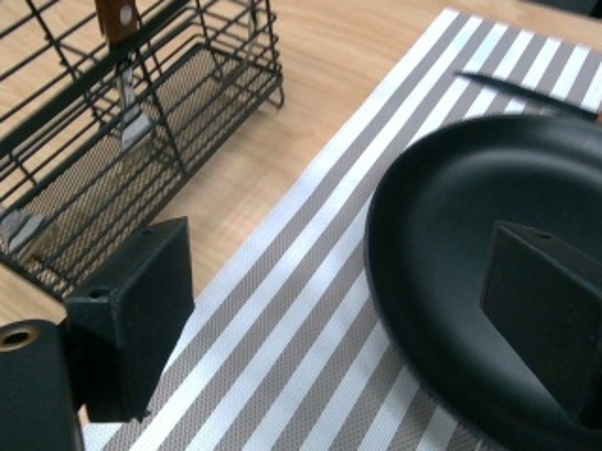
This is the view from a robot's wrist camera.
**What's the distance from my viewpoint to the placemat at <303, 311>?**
Its depth is about 23.2cm.

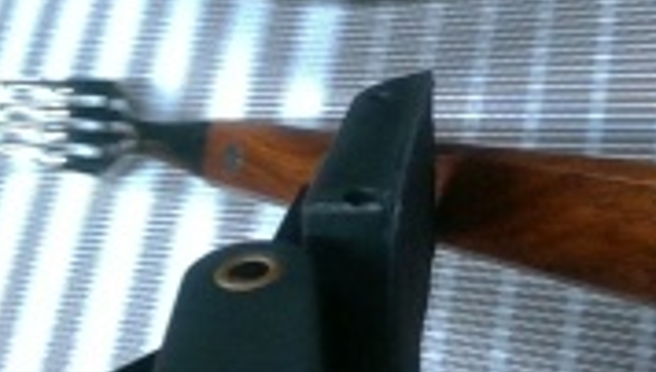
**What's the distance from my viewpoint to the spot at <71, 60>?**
Its depth is about 23.7cm.

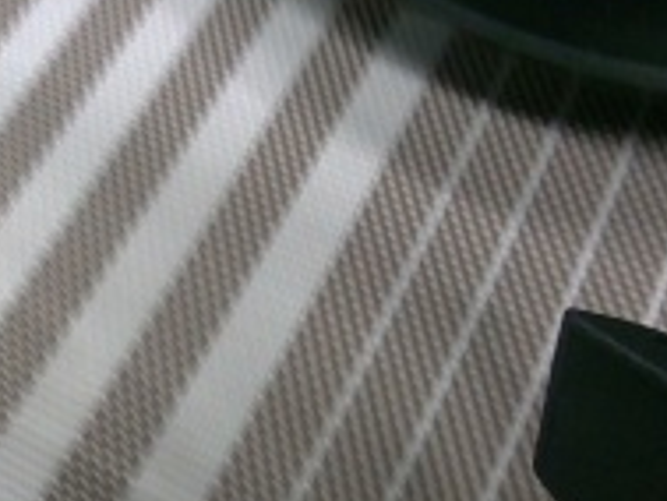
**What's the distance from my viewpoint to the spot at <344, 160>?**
Its depth is about 14.6cm.

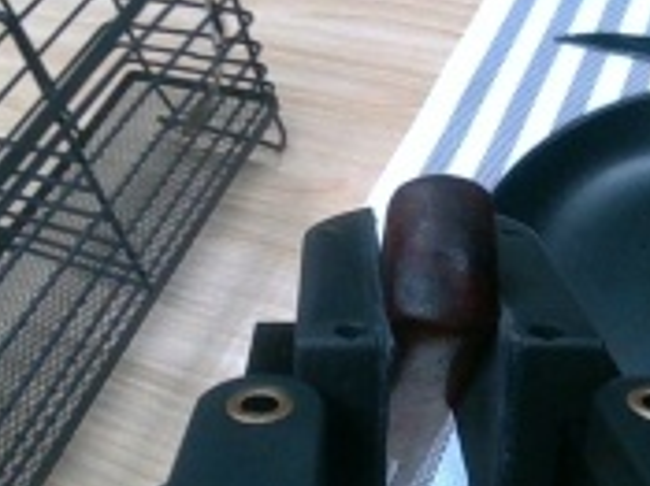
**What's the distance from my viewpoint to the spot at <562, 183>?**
Its depth is about 31.5cm.

